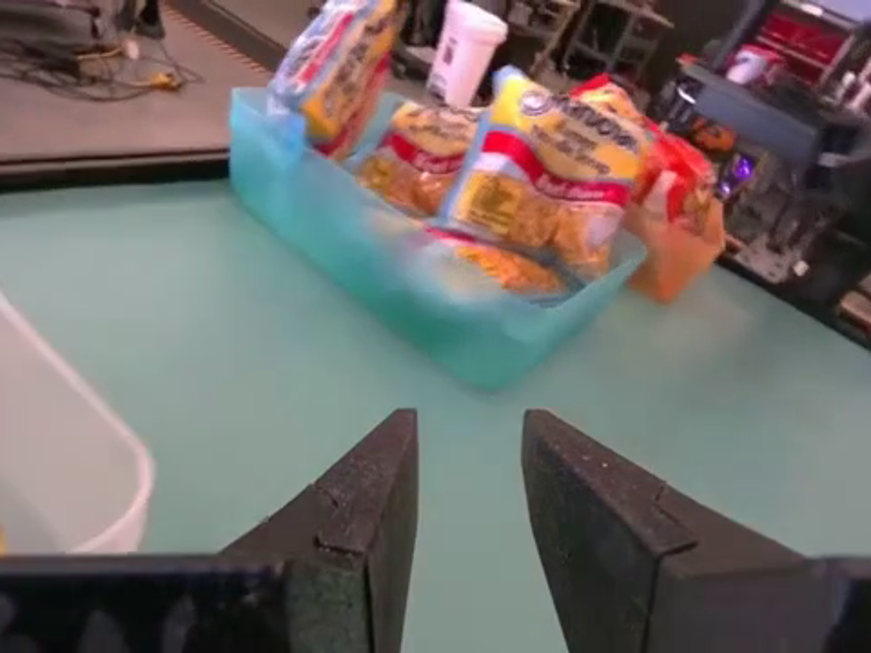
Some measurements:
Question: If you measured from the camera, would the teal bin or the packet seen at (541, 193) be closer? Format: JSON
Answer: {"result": "teal bin"}

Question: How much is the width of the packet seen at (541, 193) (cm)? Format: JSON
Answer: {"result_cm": 11.3}

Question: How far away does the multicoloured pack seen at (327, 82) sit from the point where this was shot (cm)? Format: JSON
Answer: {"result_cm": 33.3}

